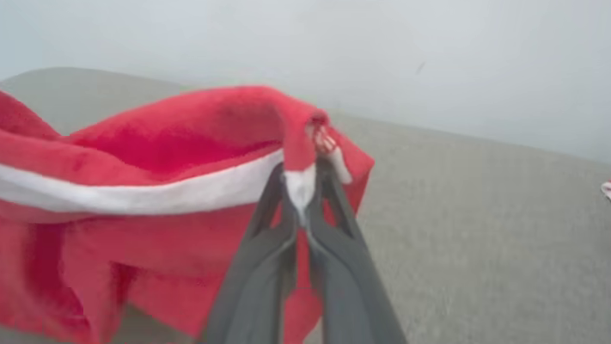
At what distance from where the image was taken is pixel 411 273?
27.6 centimetres

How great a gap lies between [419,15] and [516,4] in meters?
0.110

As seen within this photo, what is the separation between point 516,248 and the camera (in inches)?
11.31

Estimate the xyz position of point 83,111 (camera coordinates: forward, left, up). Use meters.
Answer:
(0.464, 0.240, 0.066)

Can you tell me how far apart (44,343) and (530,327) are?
285mm

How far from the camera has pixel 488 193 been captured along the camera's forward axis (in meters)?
0.338

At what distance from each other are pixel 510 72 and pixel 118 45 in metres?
0.639

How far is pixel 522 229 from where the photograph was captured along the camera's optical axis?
0.303 metres

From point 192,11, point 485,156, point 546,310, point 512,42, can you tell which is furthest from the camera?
point 192,11

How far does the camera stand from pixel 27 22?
0.821 m

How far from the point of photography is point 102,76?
0.563 metres

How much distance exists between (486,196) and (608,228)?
0.087m

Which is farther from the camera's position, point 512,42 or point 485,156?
point 512,42

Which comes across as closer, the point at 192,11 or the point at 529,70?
the point at 529,70

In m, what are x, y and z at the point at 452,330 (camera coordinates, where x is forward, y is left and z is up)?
(0.242, -0.085, -0.091)

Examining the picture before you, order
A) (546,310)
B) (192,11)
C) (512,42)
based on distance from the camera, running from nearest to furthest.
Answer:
1. (546,310)
2. (512,42)
3. (192,11)

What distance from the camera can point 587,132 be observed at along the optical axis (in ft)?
1.651

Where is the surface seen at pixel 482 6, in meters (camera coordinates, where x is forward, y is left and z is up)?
(0.479, -0.206, 0.193)

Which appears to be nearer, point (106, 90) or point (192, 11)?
point (106, 90)

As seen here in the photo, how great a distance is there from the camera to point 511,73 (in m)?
0.504

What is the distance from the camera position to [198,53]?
0.689 m

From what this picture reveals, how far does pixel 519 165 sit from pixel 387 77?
25.1 cm
